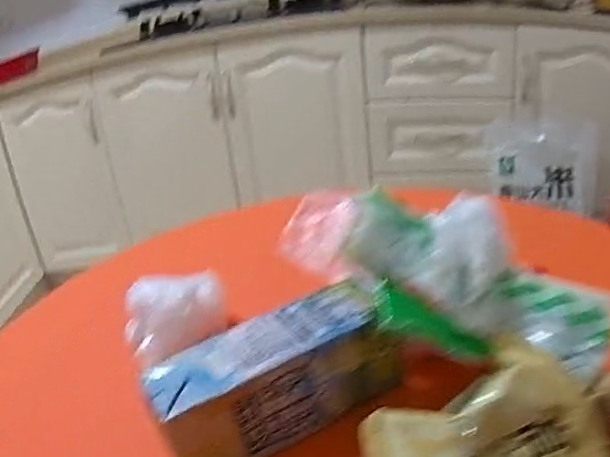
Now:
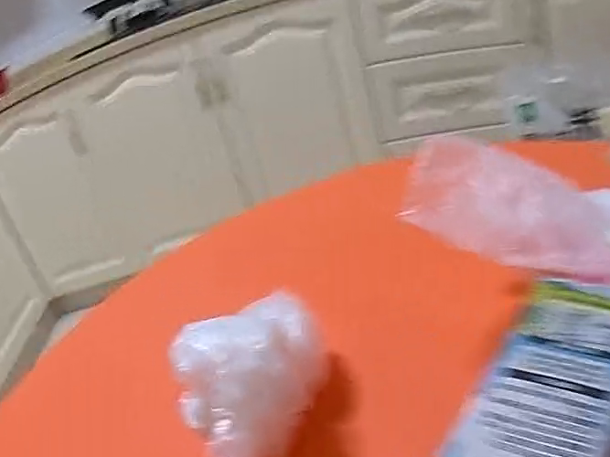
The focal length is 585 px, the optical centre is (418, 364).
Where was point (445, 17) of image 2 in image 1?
[441, 67]
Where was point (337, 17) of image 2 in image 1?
[346, 54]
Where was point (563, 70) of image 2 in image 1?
[546, 130]
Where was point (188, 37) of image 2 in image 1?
[209, 50]
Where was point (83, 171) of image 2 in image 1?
[99, 156]
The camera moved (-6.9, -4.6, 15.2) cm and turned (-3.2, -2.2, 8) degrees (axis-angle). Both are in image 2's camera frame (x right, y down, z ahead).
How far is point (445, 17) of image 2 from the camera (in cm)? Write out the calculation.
Match in image 1: (441, 67)
Lens distortion: too large to triangulate
Depth ≈ 126.6 cm
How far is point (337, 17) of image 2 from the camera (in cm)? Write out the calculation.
Match in image 1: (346, 54)
Lens distortion: too large to triangulate
Depth ≈ 125.5 cm
